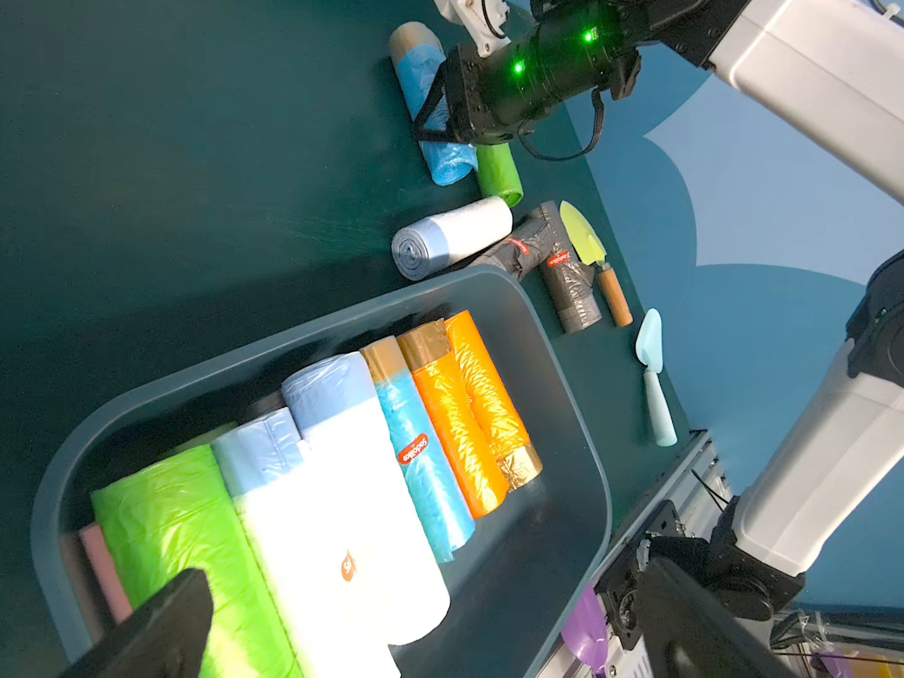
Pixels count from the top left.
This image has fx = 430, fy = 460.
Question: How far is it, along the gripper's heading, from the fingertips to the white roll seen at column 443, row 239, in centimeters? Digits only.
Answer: 30.6

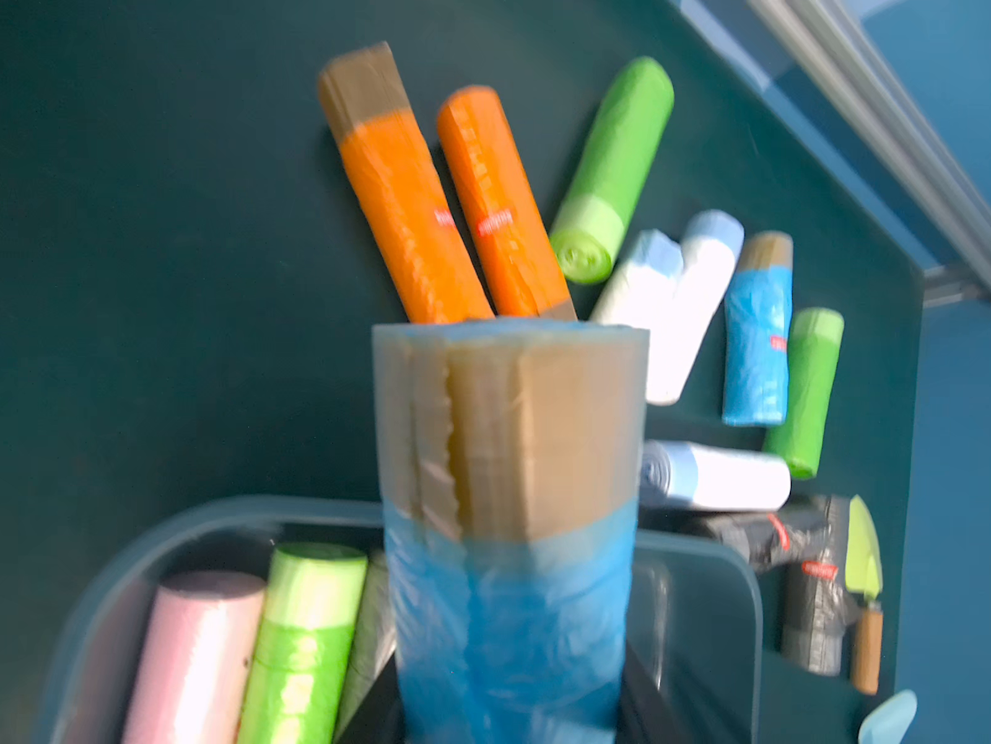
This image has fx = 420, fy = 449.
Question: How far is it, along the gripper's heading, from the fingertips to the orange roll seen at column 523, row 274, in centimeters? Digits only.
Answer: 17.7

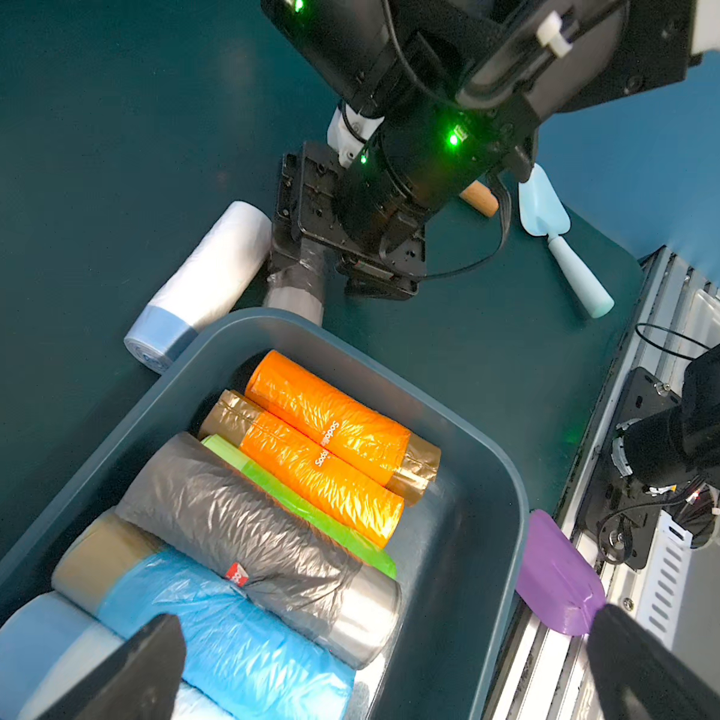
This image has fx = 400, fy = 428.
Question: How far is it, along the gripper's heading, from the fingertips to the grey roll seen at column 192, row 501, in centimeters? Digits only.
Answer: 9.3

